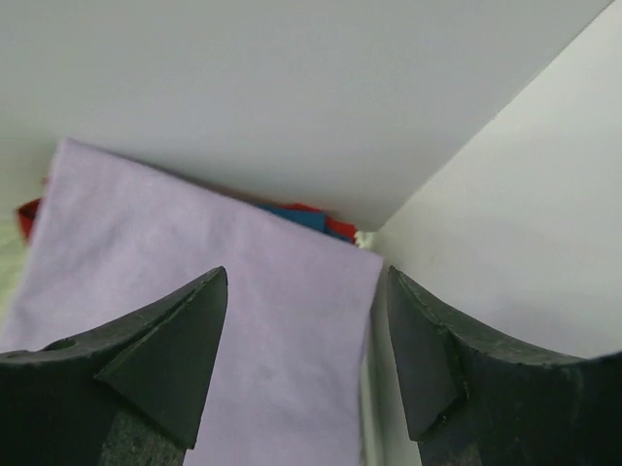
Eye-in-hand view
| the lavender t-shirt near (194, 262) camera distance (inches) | 10.8 |
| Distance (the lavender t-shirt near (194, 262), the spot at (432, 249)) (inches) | 7.2 |
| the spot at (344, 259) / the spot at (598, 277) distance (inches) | 7.2 |
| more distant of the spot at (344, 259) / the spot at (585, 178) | spot at (344, 259) |
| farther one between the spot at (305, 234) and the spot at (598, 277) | spot at (305, 234) |
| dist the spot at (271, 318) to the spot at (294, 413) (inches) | 2.7 |
